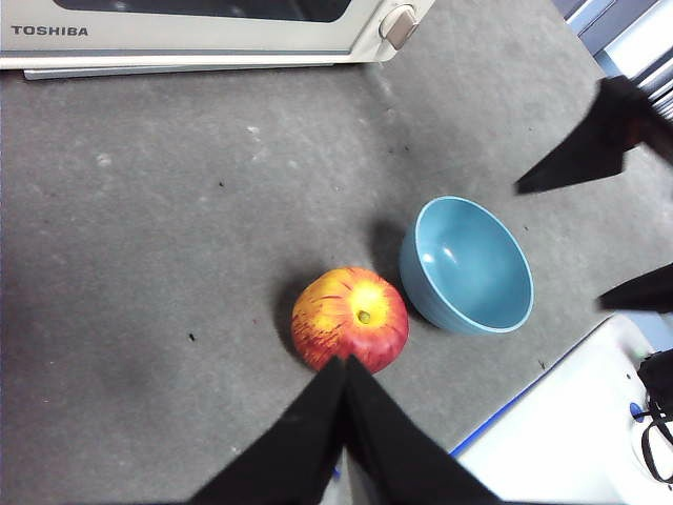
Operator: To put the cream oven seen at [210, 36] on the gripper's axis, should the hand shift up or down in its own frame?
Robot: Shift up.
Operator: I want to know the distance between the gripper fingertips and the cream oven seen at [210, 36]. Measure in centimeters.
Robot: Distance is 32.6 centimeters.
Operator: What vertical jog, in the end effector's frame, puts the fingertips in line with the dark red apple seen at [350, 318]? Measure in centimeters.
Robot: Go 7.3 centimeters down.
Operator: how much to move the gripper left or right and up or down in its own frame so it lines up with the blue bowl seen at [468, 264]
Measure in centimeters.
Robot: Move 11.5 centimeters to the right and 9.6 centimeters down.
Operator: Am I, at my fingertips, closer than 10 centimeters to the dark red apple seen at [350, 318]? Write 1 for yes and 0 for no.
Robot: 0
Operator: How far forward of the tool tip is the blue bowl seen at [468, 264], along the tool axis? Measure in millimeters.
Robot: It's 311 millimeters.
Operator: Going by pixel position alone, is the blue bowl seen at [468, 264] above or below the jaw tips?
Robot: The blue bowl seen at [468, 264] appears above the jaw tips in the image.
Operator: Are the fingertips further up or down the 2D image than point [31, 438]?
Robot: The fingertips are further up in the 2D image.
